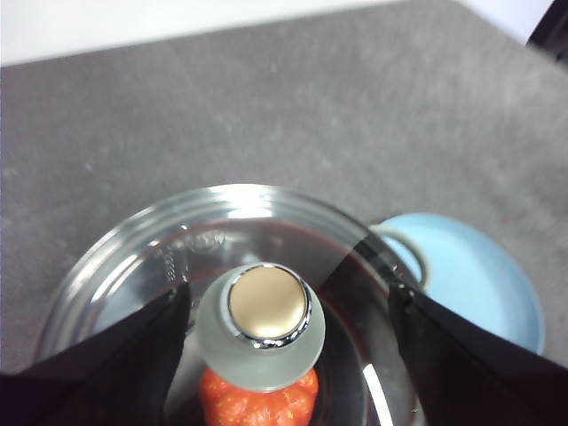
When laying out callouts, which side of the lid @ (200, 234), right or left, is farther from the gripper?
left
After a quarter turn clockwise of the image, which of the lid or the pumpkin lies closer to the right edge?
the lid
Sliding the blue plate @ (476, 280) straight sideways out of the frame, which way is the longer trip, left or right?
left
